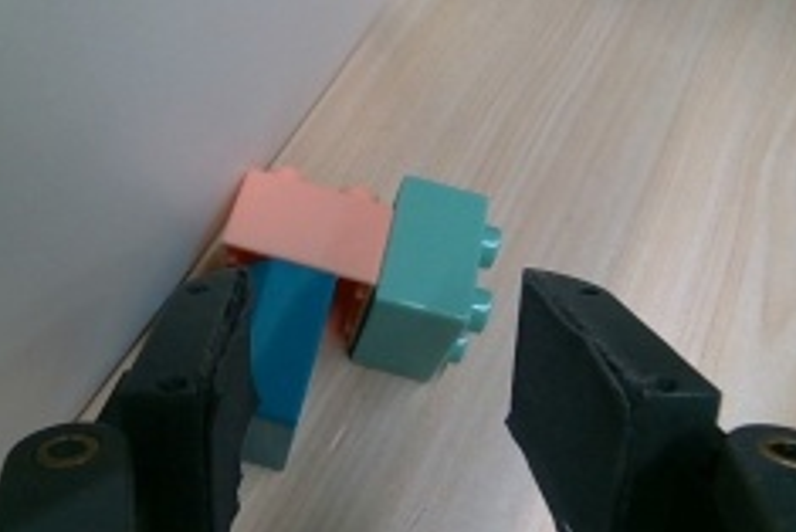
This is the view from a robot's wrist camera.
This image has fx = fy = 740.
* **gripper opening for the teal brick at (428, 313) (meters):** 0.023
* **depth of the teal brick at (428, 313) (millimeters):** 144
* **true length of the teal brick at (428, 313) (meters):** 0.042
